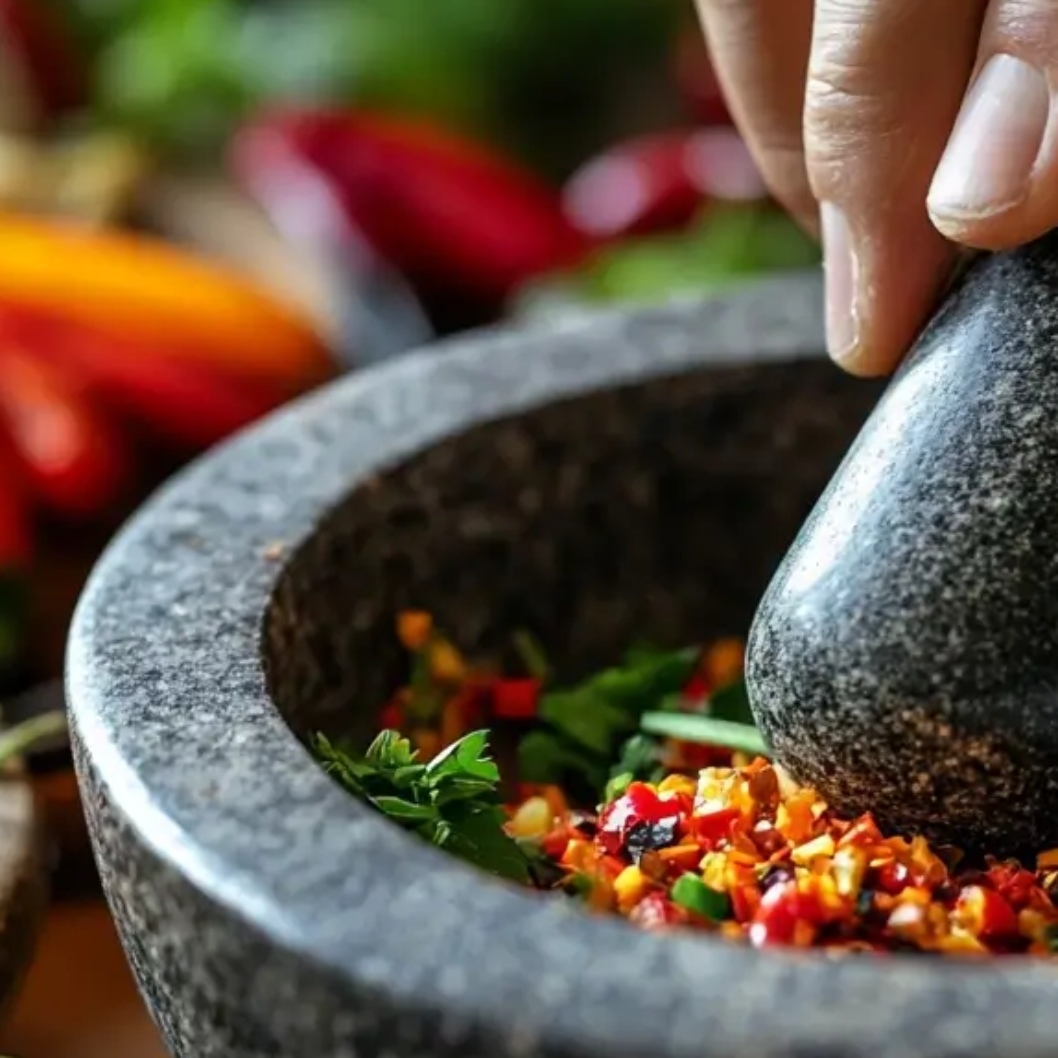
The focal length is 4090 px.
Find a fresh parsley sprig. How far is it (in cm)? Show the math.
Pixel: (434, 795)
Opposite edges: (319, 734), (529, 861)
Size in pixels = sqrt((529 - 319)^2 + (861 - 734)^2) = 245 px
Real size ≈ 3.0 cm
Depth = focal length * real size / size in pixels = 4090 * 3.0 / 245 = 50.1 cm
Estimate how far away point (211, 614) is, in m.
0.513
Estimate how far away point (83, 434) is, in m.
0.699
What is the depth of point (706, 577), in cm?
57.9
